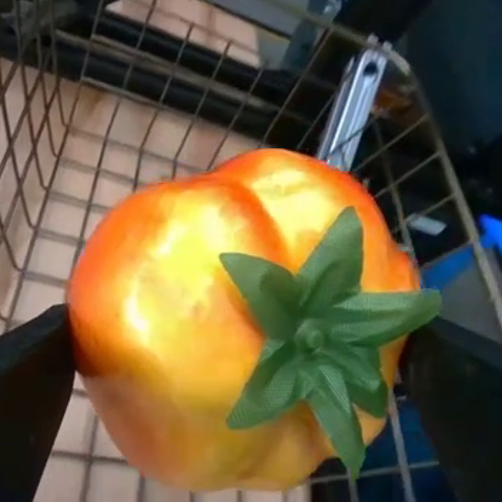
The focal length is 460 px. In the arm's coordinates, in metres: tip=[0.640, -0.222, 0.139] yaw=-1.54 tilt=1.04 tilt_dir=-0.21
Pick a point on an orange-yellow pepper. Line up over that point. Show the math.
Orange-yellow pepper: at (173, 342)
Spot straight below the gripper: (237, 330)
Gap right in the picture ~ -0.022 m
Gap up in the picture ~ -0.014 m
Picture right, in the arm's axes = (cos(yaw), sin(yaw)) = (cos(-1.54), sin(-1.54)) = (0.031, -1.000)
Picture up, in the arm's axes = (-sin(yaw), cos(yaw)) = (1.000, 0.031)
Move = gap right * picture right + gap up * picture up = -0.022 * (0.031, -1.000) + (-0.014) * (1.000, 0.031) = (-0.015, 0.022) m
Goal = tip + move = (0.640, -0.222) + (-0.015, 0.022) = (0.625, -0.200) m
Length of the move = sqrt((-0.015)**2 + 0.022**2) = 0.027 m
Lined up to begin with (within 0.02 m)? 0.027 >= 0.02, so no
